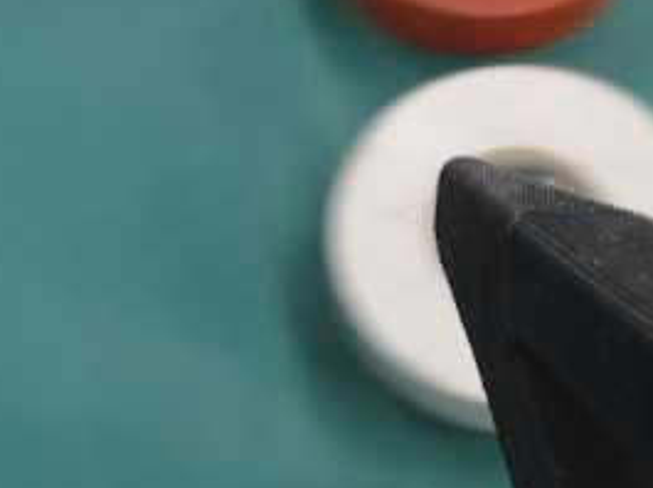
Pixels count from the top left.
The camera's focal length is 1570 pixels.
How far is it from the spot at (168, 319) over to the spot at (156, 136)? (in inches) Just the number. 1.7
What is the distance between the camera and the spot at (415, 383)? (in inches) Just the number. 12.7
Between the spot at (45, 471) and the spot at (415, 383), how far is it? (in inches) Just the number. 3.1
Tell me if the spot at (301, 479) is nearer to the camera than 20 inches. yes
Let me know the depth of the spot at (156, 136). (in inches) Just the number. 14.1
The spot at (168, 319) — depth? (in inches) Just the number. 13.4
Tell me the distance from the viewpoint to the spot at (383, 284). (in inches) Just the number. 12.8
